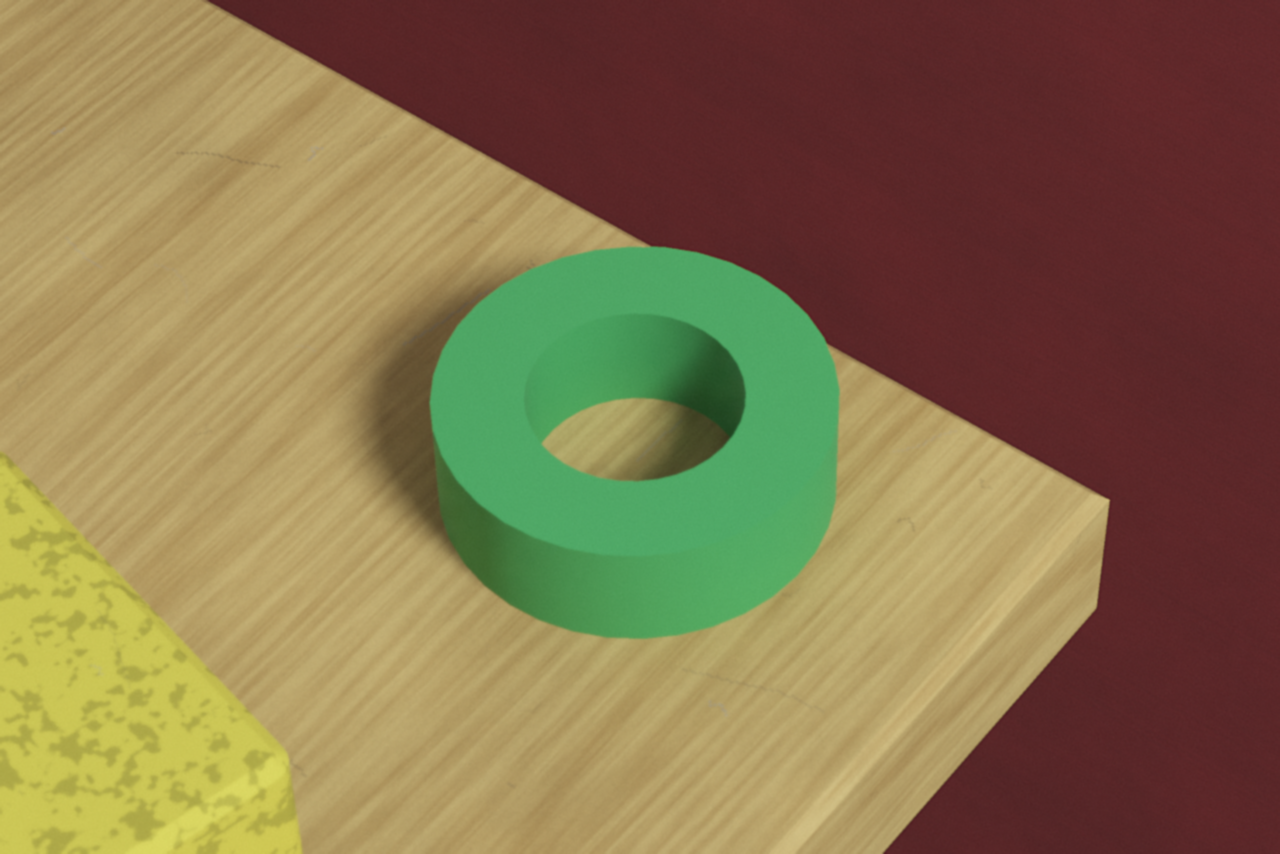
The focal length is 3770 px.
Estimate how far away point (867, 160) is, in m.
1.02
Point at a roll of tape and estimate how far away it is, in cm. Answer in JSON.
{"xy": [648, 529], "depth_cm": 52.7}
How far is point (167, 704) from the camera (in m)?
0.48
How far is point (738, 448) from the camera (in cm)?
53.6
